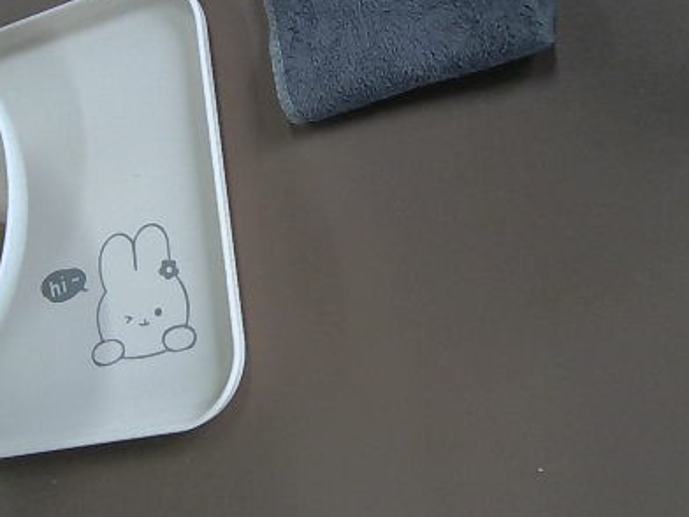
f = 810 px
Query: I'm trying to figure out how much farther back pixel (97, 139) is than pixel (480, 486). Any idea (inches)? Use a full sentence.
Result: The difference in camera distance, pixel (97, 139) minus pixel (480, 486), is 3.7 inches.
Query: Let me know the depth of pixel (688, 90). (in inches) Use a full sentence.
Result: From the lens, pixel (688, 90) is about 12.0 inches away.
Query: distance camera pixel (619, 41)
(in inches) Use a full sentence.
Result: Relative to the camera, pixel (619, 41) sits at a depth of 12.5 inches.
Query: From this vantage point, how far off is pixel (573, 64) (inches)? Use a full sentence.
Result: The camera sees pixel (573, 64) at a depth of 12.7 inches.
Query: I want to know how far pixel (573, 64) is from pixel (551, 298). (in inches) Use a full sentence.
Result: From pixel (573, 64) to pixel (551, 298) it is 3.8 inches.
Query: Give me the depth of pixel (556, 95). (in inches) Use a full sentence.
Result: Pixel (556, 95) lies at roughly 12.8 inches from the camera.
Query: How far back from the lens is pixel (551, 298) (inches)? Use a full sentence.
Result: The camera is separated from pixel (551, 298) by 12.6 inches.
